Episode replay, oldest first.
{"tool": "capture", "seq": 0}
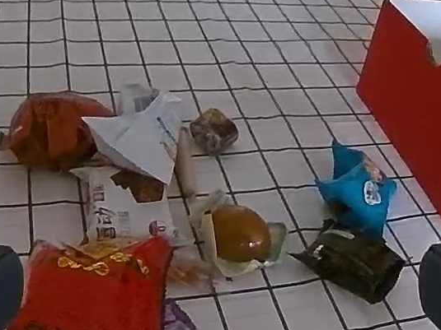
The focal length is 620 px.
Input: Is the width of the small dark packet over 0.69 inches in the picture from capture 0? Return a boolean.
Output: True
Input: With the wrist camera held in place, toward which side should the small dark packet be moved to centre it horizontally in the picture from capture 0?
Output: Left.
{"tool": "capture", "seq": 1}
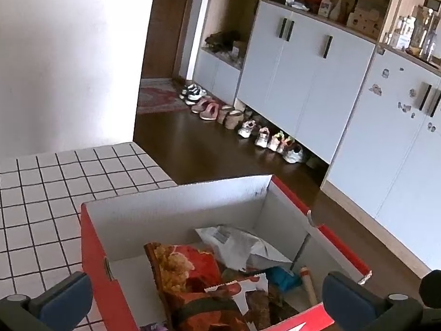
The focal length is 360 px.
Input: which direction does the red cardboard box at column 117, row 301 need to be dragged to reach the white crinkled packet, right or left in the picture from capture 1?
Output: Right.
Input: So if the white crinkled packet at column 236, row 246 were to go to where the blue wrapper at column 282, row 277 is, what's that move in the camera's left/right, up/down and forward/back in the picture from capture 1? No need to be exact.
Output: 2 inches to the right, 1 inch down and 1 inch back.
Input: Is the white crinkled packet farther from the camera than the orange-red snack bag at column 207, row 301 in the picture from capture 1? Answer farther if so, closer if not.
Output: Farther.
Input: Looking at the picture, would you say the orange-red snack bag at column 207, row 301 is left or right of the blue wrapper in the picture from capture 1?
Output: Left.
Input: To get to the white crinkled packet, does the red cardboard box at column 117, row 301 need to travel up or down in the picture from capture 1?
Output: Up.
